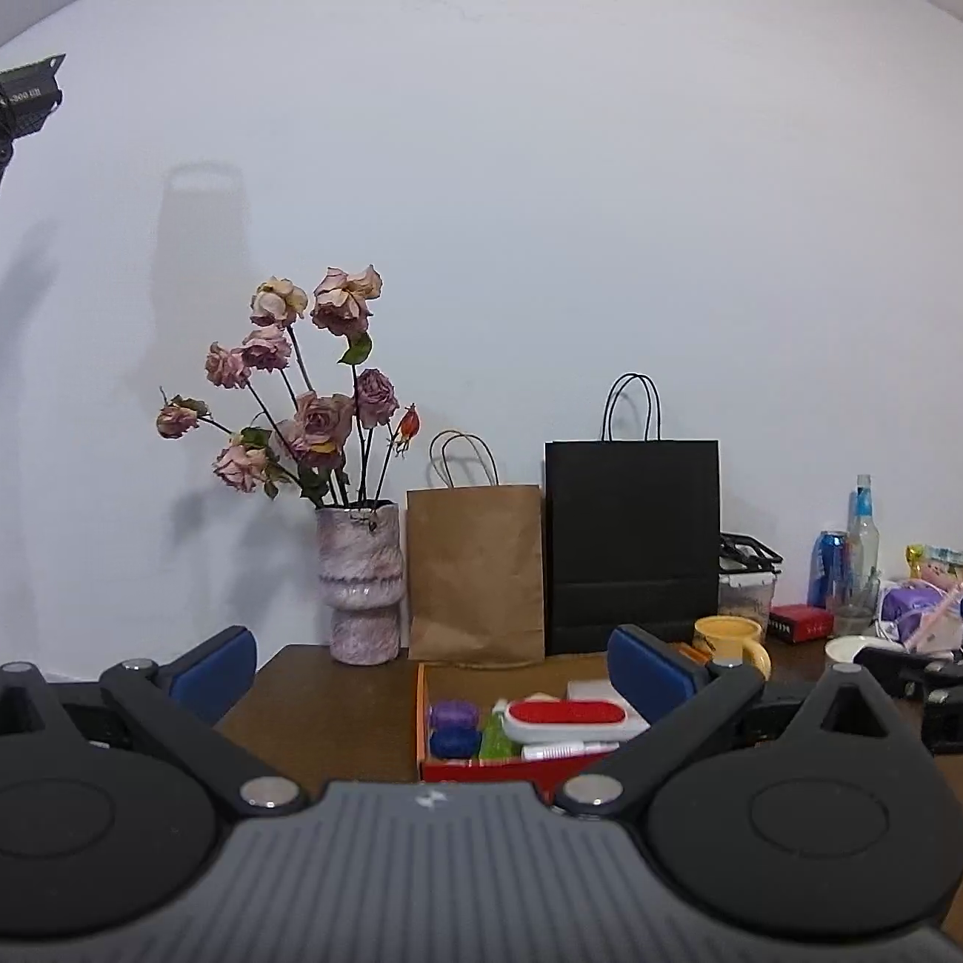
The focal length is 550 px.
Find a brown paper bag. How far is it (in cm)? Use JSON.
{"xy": [475, 543], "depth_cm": 81.8}
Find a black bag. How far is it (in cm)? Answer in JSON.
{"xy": [631, 523], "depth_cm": 74.3}
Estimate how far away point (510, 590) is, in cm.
79.7
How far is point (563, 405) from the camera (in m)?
0.848
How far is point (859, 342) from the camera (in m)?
0.771
